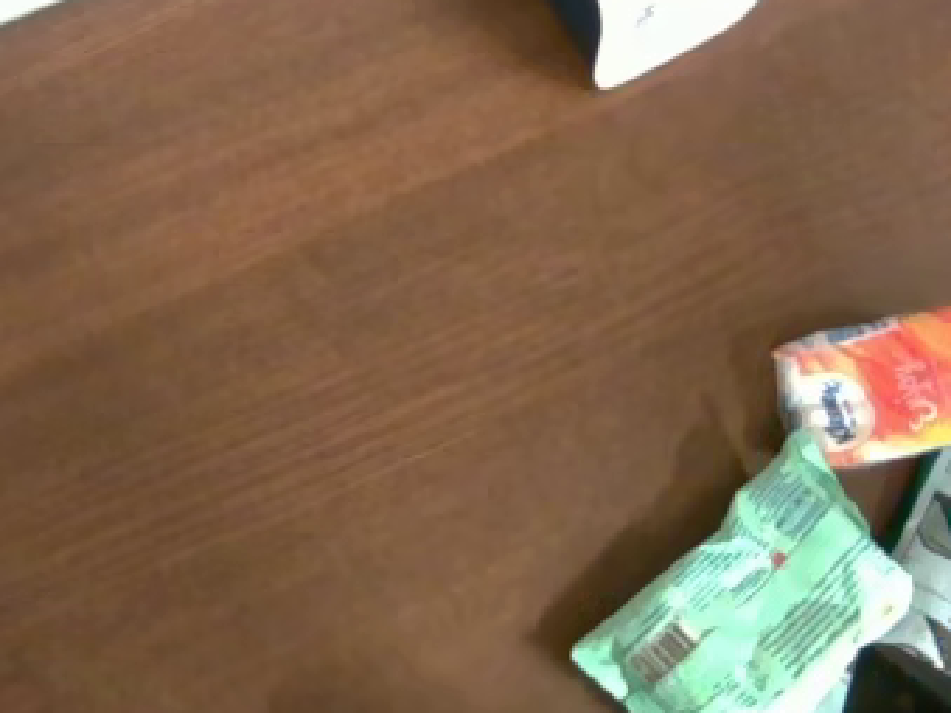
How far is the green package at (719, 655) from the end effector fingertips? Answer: 0.281 m
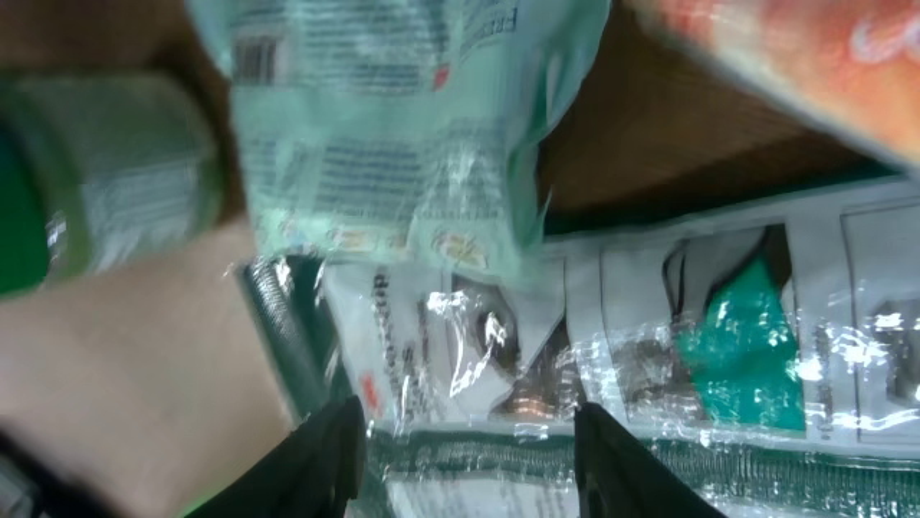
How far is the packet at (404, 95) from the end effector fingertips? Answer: 0.072 m
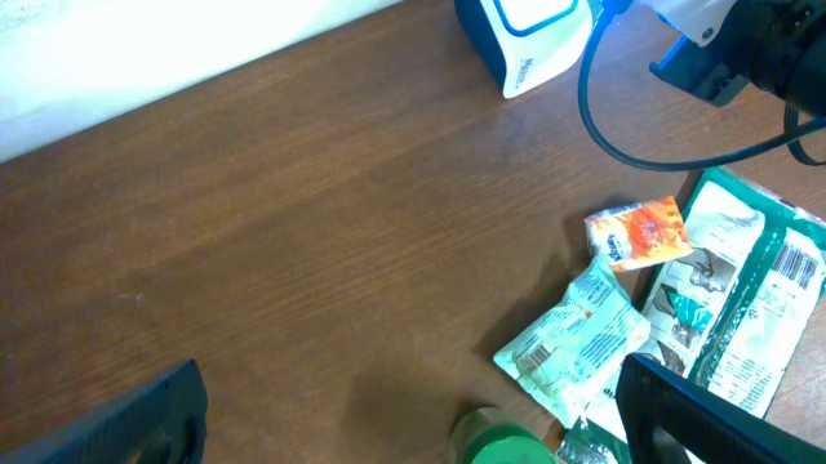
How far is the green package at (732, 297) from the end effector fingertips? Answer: 0.388 m
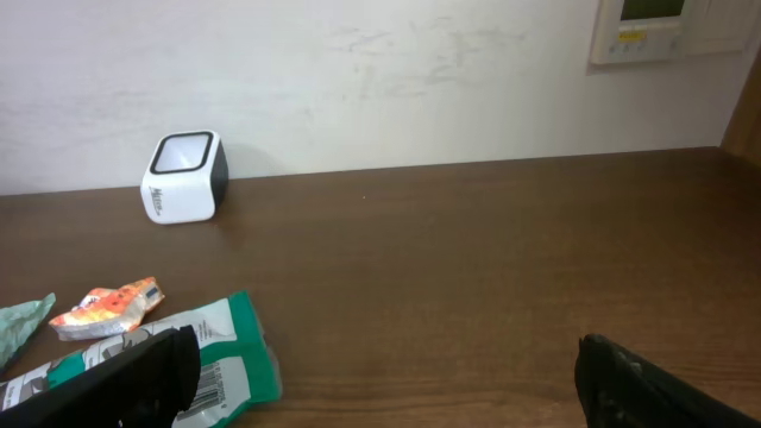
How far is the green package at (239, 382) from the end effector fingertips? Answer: 0.220 m
